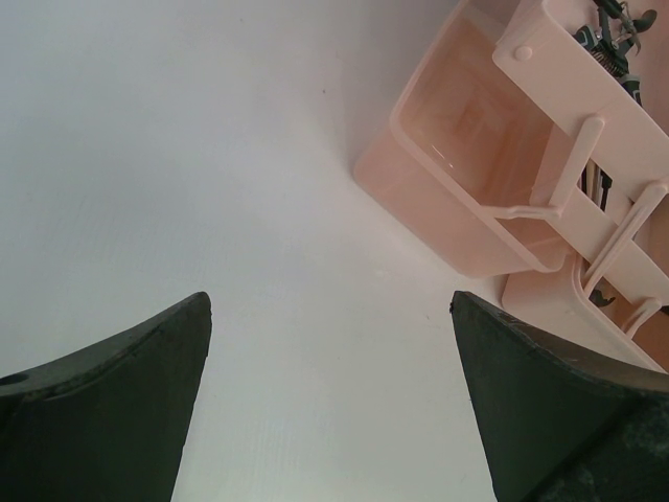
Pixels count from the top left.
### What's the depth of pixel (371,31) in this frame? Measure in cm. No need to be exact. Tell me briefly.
Pixel (371,31) has a depth from the camera of 51 centimeters.

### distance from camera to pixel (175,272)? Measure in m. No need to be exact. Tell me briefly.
Along the camera's viewing axis, pixel (175,272) is 0.32 meters out.

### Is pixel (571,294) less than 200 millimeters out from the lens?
No

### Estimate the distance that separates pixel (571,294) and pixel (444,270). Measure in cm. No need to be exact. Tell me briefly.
Pixel (571,294) and pixel (444,270) sit about 13 centimeters from each other.

